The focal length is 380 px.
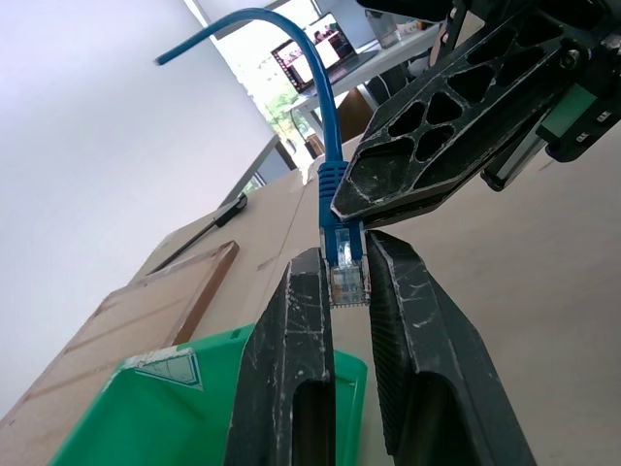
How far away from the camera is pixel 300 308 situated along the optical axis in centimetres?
6.8

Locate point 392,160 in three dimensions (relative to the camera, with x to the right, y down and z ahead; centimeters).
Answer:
(2.1, -1.9, 9.7)

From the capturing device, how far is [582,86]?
0.096 meters

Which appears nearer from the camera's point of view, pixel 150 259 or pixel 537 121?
pixel 537 121

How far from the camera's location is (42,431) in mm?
421

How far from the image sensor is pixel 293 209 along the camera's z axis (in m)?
0.527

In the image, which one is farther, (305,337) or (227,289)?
(227,289)

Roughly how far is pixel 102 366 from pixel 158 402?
0.234m

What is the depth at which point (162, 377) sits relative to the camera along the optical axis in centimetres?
26.5

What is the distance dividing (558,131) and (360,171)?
0.056m

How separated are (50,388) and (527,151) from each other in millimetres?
624

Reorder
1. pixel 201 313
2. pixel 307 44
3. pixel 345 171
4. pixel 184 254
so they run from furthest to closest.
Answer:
pixel 184 254 → pixel 201 313 → pixel 307 44 → pixel 345 171

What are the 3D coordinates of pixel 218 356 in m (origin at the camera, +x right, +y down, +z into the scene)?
(-0.056, 0.075, 0.233)

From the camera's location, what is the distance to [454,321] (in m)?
0.064

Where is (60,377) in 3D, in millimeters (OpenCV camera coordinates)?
(-348, 198, 521)

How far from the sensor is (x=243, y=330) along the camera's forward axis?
0.220 metres

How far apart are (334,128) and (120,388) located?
10.18 inches

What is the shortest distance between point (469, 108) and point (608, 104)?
3.7cm

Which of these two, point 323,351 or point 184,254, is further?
point 184,254

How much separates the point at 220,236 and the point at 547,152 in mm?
561

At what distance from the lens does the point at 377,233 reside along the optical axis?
9.3 cm

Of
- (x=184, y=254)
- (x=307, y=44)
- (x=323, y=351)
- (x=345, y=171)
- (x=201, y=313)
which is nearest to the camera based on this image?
(x=323, y=351)

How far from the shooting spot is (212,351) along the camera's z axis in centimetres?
23.1
